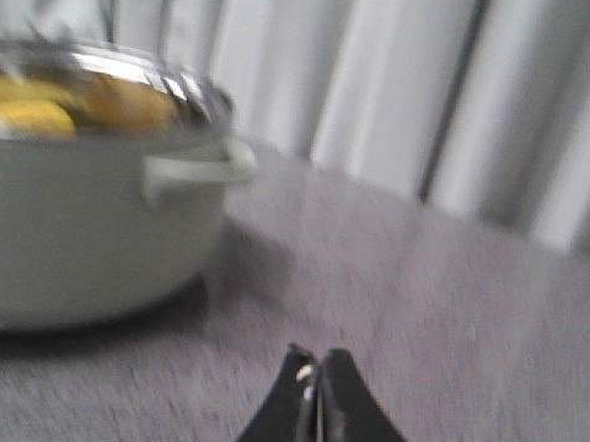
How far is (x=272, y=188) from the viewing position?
0.645 m

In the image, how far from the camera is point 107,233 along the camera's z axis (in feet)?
1.085

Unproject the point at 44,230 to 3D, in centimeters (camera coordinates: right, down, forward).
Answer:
(-12.7, 0.5, 31.4)

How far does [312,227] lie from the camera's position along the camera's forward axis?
575 mm

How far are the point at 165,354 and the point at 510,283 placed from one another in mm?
328

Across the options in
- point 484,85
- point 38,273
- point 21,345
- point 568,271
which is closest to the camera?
point 38,273

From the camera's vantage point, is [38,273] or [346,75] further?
[346,75]

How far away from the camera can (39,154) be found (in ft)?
0.979

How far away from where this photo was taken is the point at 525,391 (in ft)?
1.291

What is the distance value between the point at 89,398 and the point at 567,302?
0.405m

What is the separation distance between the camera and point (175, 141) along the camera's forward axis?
1.090ft

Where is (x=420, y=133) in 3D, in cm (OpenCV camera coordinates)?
(14.4, -10.1, 68.4)

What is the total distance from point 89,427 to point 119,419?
0.015 metres

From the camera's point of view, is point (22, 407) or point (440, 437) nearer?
point (22, 407)

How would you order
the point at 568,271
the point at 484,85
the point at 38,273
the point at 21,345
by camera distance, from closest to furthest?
the point at 38,273, the point at 21,345, the point at 568,271, the point at 484,85

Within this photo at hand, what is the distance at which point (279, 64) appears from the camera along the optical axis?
751 millimetres

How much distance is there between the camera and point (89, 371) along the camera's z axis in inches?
13.46

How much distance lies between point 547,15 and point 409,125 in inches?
6.99

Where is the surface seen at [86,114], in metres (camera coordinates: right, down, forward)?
(-0.171, -0.087, 0.506)

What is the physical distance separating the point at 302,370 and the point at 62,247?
25.6cm

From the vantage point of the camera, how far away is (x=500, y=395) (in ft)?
1.260

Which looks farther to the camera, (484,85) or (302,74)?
(302,74)

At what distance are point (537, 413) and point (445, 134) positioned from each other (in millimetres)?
387
